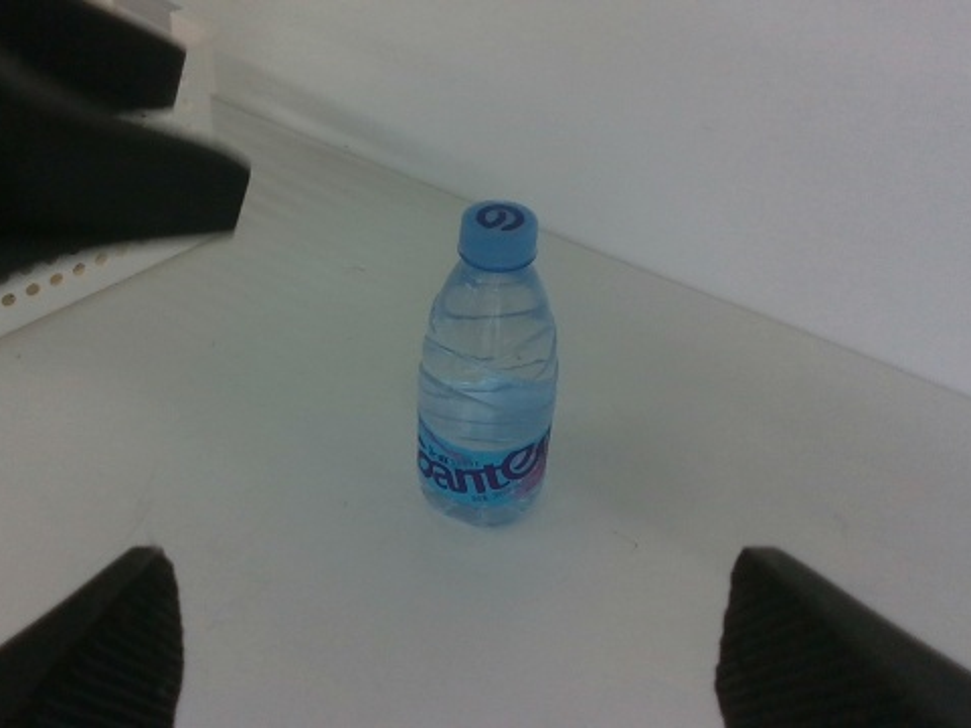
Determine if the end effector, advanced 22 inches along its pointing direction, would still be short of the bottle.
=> no
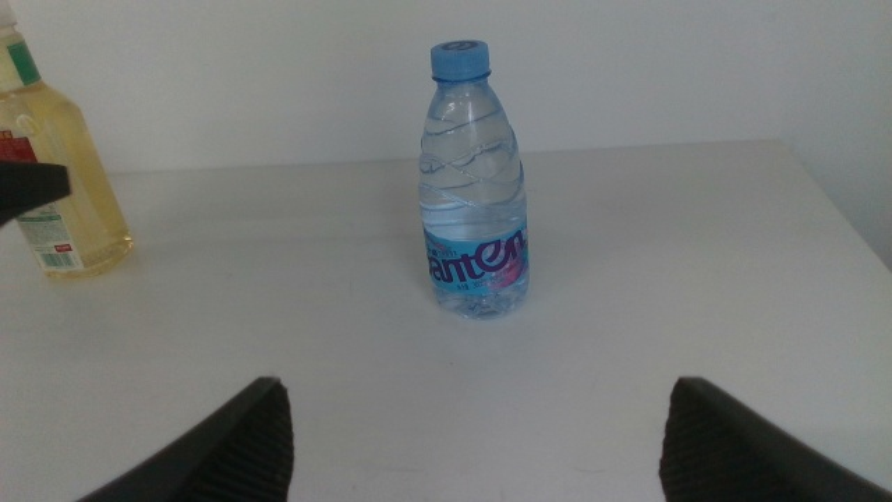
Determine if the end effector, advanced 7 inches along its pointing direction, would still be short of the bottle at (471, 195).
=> yes
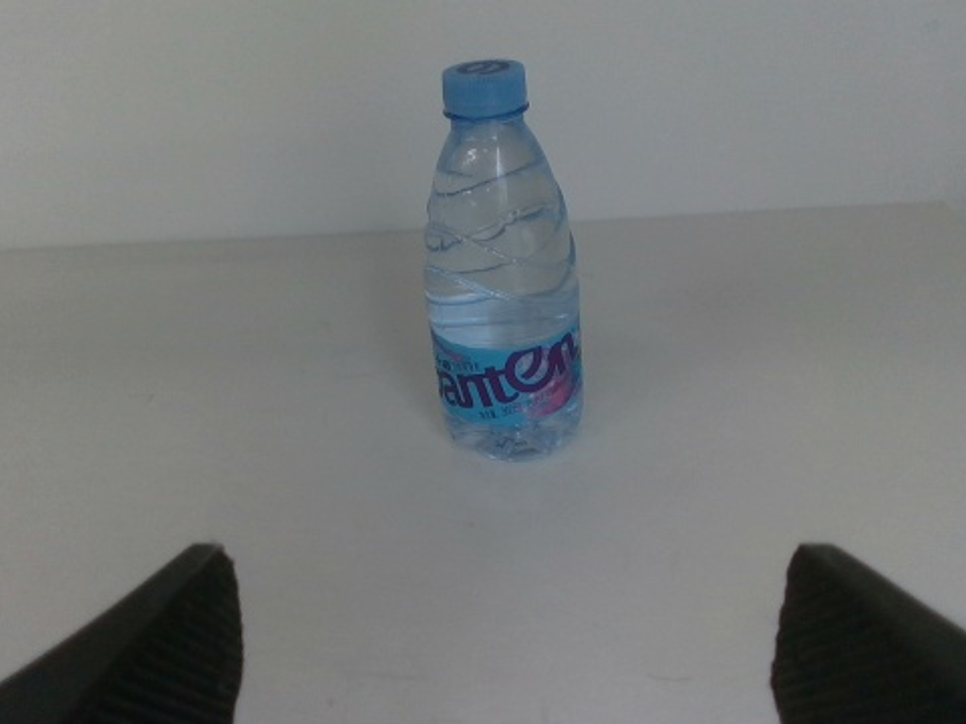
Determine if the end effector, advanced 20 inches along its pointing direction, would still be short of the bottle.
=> no
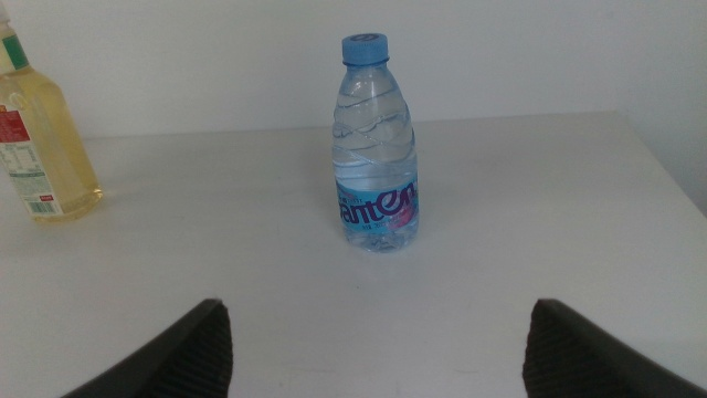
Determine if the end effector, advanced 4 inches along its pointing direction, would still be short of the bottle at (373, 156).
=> yes
